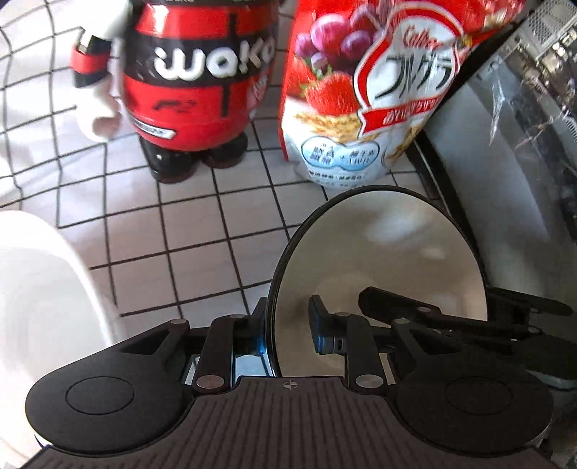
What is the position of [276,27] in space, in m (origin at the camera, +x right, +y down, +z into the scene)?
(-0.007, -0.109, 0.109)

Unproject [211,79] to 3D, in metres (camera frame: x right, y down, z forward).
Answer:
(-0.038, -0.076, 0.111)

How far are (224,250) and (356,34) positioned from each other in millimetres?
169

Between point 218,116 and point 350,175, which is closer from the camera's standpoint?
point 218,116

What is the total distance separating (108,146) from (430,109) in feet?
0.93

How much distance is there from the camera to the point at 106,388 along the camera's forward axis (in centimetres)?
4.8

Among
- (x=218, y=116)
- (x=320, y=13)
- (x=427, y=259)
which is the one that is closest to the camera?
(x=320, y=13)

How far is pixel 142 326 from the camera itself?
0.17 metres

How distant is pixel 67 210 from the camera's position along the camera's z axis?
6.60 inches

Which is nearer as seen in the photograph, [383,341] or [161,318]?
[383,341]

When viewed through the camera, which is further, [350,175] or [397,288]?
[350,175]

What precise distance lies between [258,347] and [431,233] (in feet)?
0.40

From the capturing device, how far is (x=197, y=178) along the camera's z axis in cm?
21.4

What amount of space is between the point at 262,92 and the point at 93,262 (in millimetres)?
171

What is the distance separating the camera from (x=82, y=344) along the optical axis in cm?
14.3

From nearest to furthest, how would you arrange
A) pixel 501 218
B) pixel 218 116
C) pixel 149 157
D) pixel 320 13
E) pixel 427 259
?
1. pixel 320 13
2. pixel 218 116
3. pixel 427 259
4. pixel 149 157
5. pixel 501 218

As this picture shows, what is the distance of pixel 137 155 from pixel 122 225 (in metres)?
0.07

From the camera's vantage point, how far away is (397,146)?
201 mm

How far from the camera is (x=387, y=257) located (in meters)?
0.17

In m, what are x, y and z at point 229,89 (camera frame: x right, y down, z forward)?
(-0.031, -0.076, 0.122)

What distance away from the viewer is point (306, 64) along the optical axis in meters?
0.12

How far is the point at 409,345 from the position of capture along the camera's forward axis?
7.4 centimetres

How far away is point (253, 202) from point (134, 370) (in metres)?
0.18
